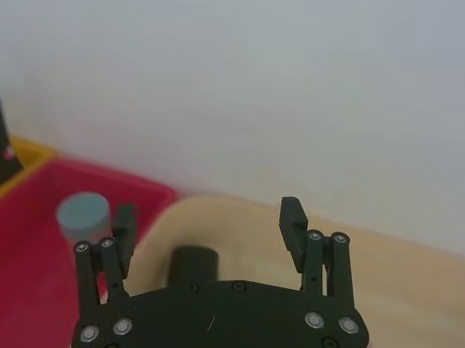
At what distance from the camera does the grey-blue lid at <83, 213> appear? 13.0 in
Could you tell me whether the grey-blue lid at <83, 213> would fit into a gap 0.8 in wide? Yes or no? no
